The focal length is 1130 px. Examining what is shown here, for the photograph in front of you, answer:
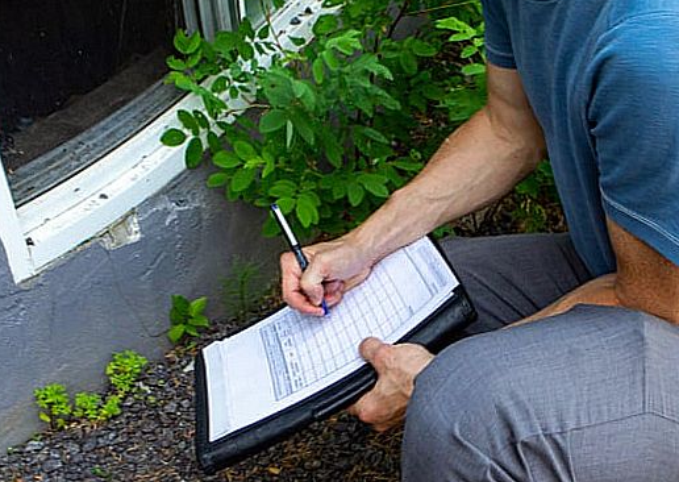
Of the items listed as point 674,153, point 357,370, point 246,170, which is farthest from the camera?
point 246,170

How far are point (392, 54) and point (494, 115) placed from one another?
1.43 feet

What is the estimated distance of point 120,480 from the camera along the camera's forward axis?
2.42 m

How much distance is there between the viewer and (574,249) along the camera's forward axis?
89.3 inches

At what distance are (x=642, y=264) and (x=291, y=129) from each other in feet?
3.04

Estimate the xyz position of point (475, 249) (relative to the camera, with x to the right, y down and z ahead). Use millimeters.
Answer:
(279, 16, 2312)

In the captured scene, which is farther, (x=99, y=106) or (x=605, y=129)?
(x=99, y=106)

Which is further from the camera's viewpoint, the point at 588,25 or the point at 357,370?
the point at 357,370

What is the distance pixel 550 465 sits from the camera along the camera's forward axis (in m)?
1.70

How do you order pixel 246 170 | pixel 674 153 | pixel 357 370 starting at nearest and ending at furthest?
pixel 674 153 → pixel 357 370 → pixel 246 170

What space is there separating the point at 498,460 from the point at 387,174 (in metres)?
1.00

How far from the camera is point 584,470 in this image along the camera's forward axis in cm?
172

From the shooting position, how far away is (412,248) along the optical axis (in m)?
2.19

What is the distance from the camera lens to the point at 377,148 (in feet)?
8.73

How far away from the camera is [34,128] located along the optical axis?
2.38 meters

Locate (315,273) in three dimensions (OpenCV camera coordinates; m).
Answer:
(-0.04, 0.06, 2.11)

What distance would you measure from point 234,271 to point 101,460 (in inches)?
23.4

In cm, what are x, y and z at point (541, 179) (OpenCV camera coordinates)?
(52, -16, 288)

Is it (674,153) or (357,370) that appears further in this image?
(357,370)

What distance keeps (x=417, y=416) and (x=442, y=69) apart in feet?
5.11

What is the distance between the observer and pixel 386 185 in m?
2.51

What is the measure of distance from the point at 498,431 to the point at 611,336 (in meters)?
0.24

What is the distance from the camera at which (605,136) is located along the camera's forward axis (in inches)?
61.7
